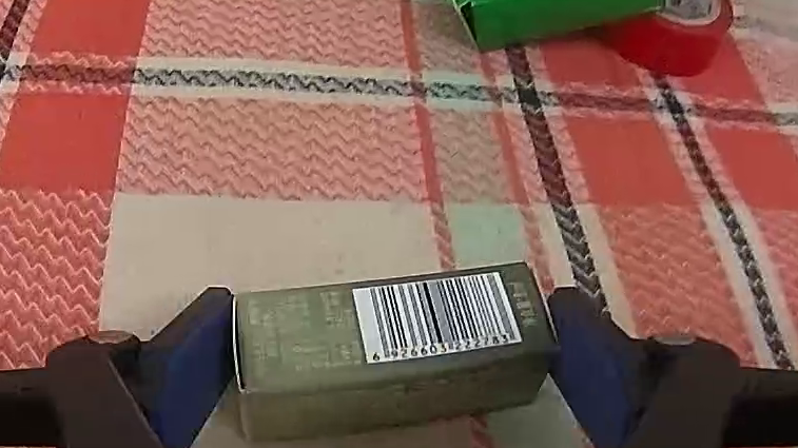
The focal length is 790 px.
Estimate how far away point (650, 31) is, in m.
0.239
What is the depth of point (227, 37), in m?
0.223
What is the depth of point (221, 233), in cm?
17.7
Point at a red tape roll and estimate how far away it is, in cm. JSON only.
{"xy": [680, 39], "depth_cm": 23.9}
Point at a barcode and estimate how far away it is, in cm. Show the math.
Pixel: (446, 314)
Opposite edges: (358, 326), (511, 307)
Span in pixels = √((511 - 358)² + (326 - 307)²) = 154 px
Actual span ≈ 2.8 cm
Depth = focal length × actual span / span in pixels = 790 × 2.8 / 154 = 14.4 cm
